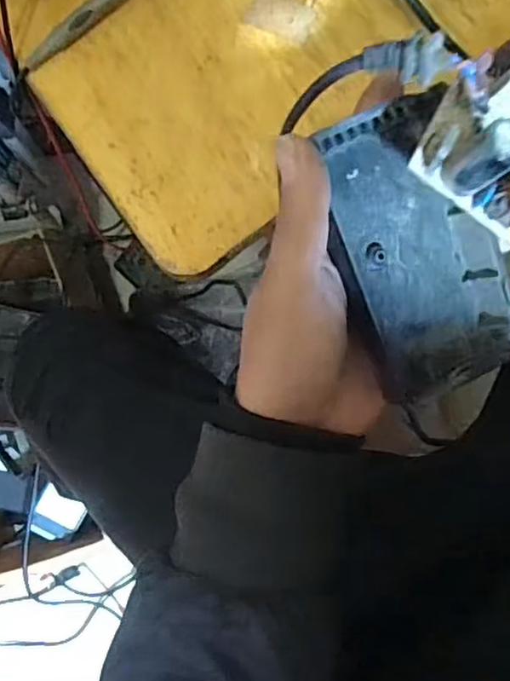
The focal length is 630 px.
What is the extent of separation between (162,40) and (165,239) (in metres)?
0.11

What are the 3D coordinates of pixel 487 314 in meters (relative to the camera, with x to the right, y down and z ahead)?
(0.111, -0.012, 0.309)

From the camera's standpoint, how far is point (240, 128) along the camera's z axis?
37.2 centimetres

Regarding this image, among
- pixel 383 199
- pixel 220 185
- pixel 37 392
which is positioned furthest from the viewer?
pixel 37 392

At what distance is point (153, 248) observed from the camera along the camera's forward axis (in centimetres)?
37.4

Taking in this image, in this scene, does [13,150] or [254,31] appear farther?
[13,150]

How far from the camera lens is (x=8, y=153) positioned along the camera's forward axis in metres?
0.68

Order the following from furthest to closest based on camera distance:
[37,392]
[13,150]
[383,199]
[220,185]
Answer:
[13,150] > [37,392] > [220,185] > [383,199]

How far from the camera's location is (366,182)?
0.29 m

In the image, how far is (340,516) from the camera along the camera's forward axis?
318 millimetres

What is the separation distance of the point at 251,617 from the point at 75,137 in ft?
0.94

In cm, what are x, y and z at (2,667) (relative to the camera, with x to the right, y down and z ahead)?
(-42.1, 54.5, 97.6)

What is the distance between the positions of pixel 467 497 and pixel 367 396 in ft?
0.26

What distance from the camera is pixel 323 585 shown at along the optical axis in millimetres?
305

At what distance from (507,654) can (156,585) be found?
173 mm

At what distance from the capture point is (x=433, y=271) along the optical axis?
0.30m

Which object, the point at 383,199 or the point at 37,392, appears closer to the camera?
the point at 383,199

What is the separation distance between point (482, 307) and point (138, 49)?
0.799 feet

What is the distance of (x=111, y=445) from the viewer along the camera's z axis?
0.45 metres

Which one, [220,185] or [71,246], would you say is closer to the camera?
[220,185]

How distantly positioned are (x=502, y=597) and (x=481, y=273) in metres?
0.16

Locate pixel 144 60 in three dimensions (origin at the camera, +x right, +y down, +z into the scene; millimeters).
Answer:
(-65, -159, 380)

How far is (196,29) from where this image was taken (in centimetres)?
37.8
